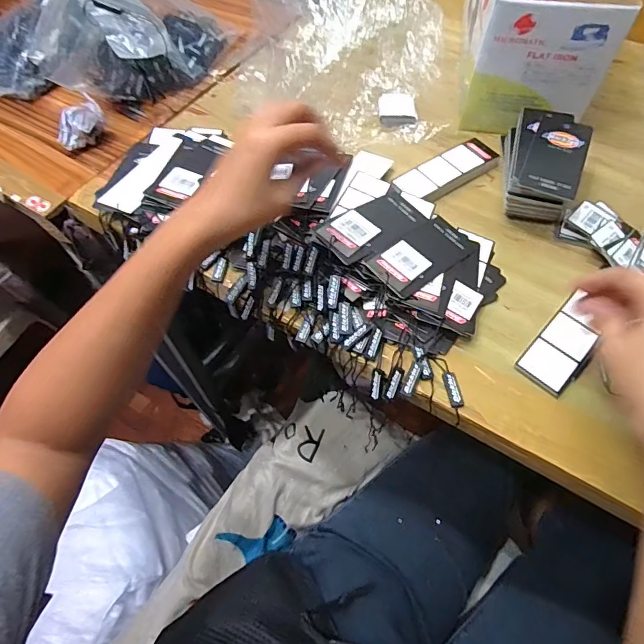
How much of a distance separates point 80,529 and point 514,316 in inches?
26.93

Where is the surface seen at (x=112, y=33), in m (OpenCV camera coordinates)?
(-0.221, -0.305, 0.463)

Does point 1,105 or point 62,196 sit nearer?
point 62,196

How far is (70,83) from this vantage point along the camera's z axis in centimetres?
49.9

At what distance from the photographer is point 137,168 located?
1.473 feet

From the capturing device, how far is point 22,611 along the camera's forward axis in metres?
0.233

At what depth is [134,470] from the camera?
78.1cm

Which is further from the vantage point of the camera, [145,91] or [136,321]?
[145,91]

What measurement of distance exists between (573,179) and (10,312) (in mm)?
1054

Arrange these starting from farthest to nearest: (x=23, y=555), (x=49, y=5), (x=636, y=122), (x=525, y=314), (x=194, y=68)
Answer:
(x=194, y=68) > (x=636, y=122) > (x=49, y=5) > (x=525, y=314) > (x=23, y=555)

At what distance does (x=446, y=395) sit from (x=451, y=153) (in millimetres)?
269

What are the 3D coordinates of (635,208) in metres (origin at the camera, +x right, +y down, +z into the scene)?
(0.308, -0.111, 0.430)

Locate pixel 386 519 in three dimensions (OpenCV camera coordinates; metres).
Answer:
(0.068, 0.210, 0.466)

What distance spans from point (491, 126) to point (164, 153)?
14.14 inches

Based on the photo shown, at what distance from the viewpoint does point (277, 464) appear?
1.634 feet

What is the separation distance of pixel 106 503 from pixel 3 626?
52.3cm

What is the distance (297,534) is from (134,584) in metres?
0.287

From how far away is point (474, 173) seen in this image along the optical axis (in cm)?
46.6

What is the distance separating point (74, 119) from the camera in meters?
0.489

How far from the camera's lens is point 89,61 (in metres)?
0.516

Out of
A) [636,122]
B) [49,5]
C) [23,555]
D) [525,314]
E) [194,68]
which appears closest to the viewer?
[23,555]

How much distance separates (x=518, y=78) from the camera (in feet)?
1.460

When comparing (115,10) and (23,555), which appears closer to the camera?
(23,555)
